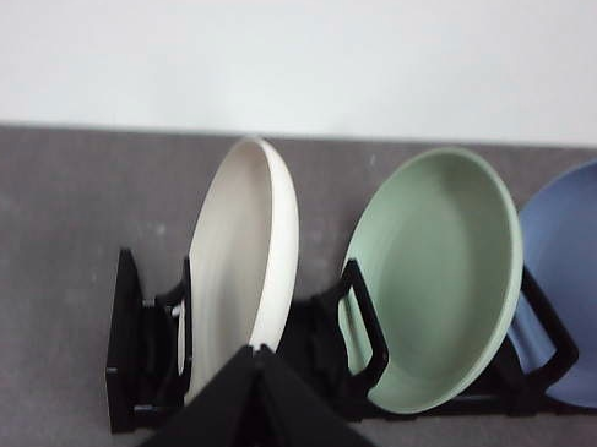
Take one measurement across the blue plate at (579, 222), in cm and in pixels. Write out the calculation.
Physical size ≈ 19.2 cm
Edge pixels: (578, 167), (578, 404)
Size in pixels = 404 - 167 = 237 px
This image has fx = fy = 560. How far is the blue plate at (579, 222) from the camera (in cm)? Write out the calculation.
Depth = focal length × physical size / size in pixels = 560 × 19.2 / 237 = 45.4 cm
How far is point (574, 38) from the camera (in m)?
0.698
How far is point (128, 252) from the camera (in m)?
0.446
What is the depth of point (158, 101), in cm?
70.3
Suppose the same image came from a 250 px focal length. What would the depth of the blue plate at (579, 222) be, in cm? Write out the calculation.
Depth = focal length × physical size / size in pixels = 250 × 19.2 / 237 = 20.3 cm
